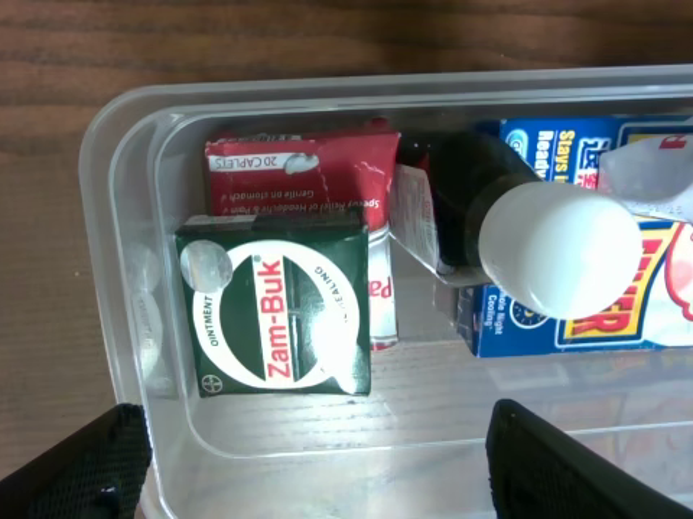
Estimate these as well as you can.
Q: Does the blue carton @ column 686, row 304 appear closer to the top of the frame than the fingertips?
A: Yes
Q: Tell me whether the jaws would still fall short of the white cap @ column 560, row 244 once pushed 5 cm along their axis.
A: No
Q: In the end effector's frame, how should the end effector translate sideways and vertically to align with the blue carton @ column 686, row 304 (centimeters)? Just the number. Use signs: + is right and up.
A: (16.9, -3.6)
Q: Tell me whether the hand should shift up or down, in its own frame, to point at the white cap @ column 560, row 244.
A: up
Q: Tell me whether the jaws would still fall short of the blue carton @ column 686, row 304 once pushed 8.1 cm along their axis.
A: Yes
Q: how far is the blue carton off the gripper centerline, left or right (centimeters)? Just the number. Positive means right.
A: 16.9
